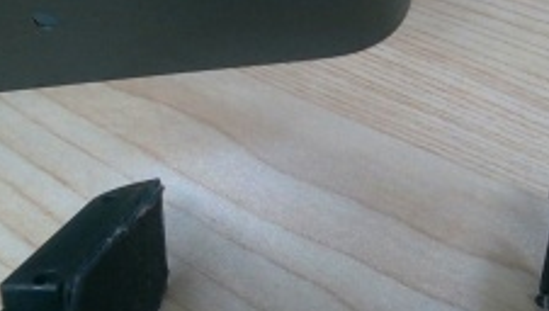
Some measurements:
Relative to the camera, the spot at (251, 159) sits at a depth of 11.8 cm.
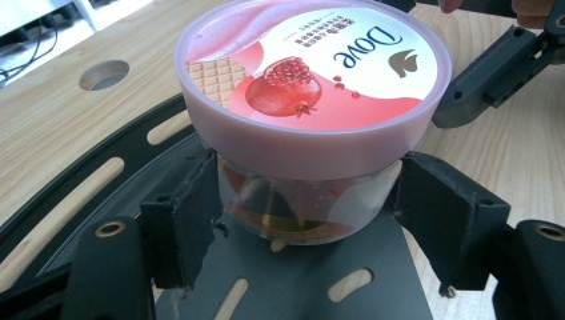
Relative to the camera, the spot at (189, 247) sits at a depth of 7.2 cm.
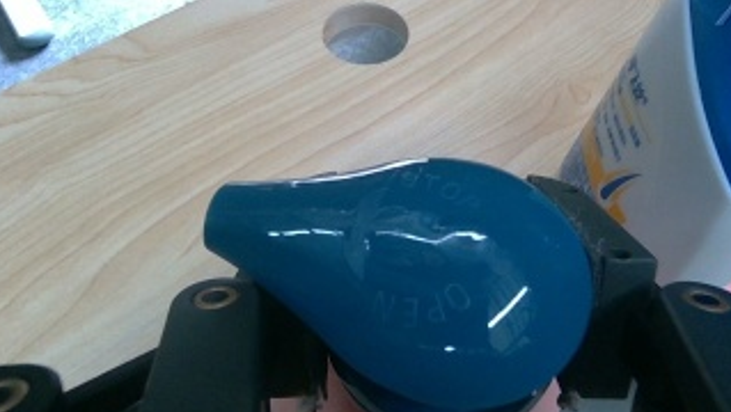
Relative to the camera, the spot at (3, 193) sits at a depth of 24.0 cm.
